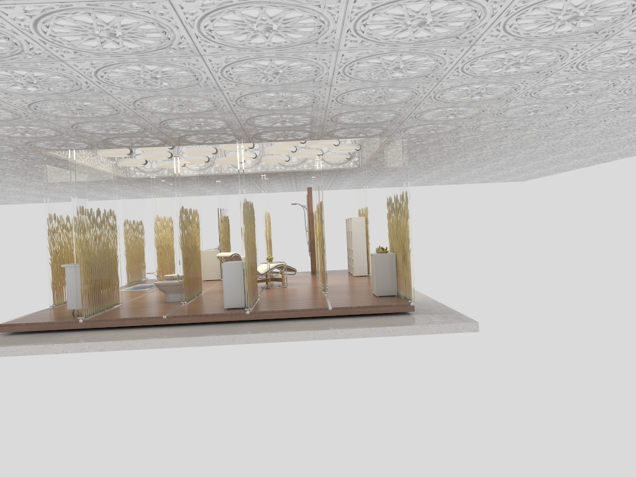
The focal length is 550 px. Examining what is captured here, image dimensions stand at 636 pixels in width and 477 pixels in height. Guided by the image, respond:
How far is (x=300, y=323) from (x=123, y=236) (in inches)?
318

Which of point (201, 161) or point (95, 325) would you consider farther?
point (201, 161)

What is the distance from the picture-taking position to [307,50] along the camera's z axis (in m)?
4.96

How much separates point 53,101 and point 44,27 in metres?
2.40

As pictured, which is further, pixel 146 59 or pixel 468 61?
pixel 468 61

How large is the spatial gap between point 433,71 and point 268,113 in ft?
8.31

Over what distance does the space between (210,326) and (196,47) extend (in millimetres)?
4523

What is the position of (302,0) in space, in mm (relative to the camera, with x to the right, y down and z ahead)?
(-112, -1678, 3890)

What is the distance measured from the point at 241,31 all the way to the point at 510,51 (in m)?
2.60

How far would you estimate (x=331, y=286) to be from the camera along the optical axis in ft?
38.1

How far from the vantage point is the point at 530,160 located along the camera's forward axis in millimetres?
14732

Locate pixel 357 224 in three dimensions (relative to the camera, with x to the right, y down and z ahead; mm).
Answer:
(976, -346, 13633)

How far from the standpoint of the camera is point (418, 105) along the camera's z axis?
7.44 meters

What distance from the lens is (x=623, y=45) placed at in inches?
207

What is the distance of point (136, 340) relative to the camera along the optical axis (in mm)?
7319

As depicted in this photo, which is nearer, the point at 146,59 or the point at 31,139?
the point at 146,59

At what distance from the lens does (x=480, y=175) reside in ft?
60.8

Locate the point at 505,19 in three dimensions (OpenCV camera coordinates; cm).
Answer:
(151, -176, 443)

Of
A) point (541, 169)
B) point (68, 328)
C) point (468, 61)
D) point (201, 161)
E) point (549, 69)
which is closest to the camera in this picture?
point (468, 61)

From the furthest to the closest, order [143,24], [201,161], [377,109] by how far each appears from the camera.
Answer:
[201,161]
[377,109]
[143,24]

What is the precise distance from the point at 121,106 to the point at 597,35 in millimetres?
5215

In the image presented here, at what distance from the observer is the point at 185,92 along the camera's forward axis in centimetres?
621

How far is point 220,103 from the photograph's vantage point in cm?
678
